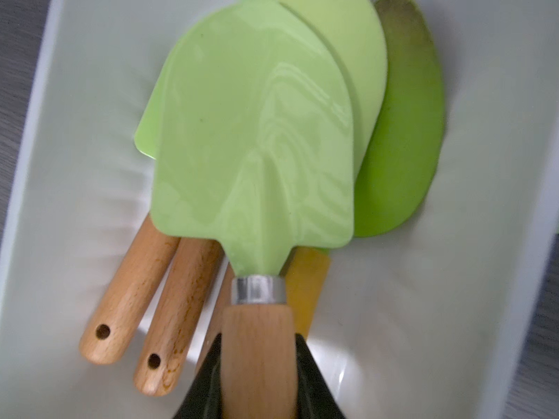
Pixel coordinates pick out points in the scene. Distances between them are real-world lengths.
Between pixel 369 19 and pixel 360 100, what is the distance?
29mm

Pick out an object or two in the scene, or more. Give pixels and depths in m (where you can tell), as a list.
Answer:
- green shovel [253,145]: 0.084 m
- white box [485,218]

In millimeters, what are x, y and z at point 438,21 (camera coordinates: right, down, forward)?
(67, -74, 104)

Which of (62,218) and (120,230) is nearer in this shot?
(62,218)

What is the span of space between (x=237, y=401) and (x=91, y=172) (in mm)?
106

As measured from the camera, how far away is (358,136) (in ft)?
0.308

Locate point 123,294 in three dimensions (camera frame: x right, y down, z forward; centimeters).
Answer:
(-7.6, 3.8, 10.8)

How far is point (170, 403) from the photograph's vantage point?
0.120 m

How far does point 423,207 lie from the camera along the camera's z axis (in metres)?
0.106

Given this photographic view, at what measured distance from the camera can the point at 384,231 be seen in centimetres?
11.0

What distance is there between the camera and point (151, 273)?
0.369 ft

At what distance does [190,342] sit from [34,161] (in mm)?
95

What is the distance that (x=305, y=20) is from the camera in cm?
9.4

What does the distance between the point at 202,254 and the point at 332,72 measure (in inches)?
3.56

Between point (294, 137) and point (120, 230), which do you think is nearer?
point (294, 137)

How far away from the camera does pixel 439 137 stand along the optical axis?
100 millimetres

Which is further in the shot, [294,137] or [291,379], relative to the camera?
[294,137]

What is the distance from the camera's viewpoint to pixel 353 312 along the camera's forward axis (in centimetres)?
12.3
